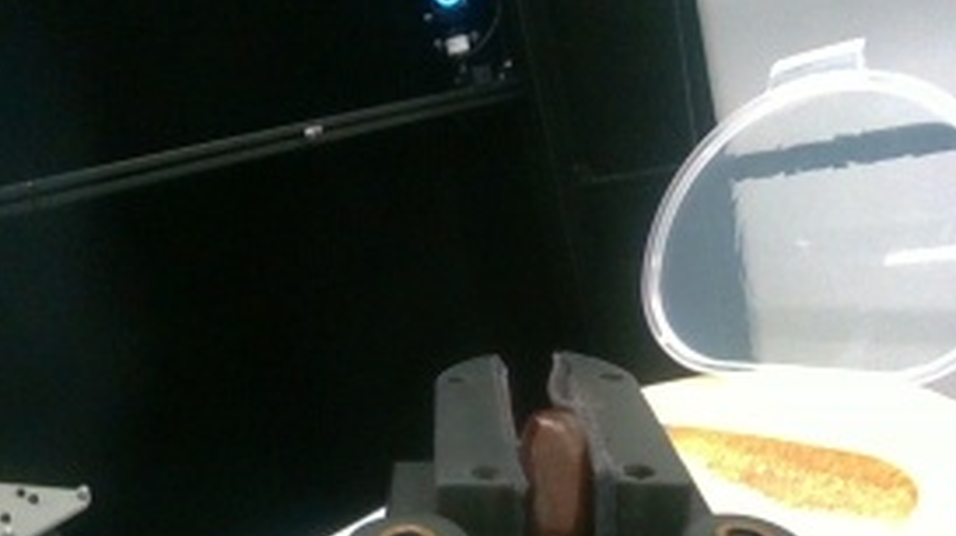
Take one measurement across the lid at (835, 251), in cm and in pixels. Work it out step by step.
Real size ≈ 13.3 cm
Edge pixels: (830, 365), (846, 43)
Size in the image = √((846 - 830)² + (365 - 43)²) = 322 px
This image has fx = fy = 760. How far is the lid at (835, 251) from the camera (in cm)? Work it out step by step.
Distance = focal length × real size / size in the image = 760 × 13.3 / 322 = 31.4 cm
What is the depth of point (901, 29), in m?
1.601
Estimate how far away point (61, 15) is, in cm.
108.3
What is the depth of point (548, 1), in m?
1.559
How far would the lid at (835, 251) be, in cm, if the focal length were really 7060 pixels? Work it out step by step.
Distance = focal length × real size / size in the image = 7060 × 13.3 / 322 = 291.6 cm
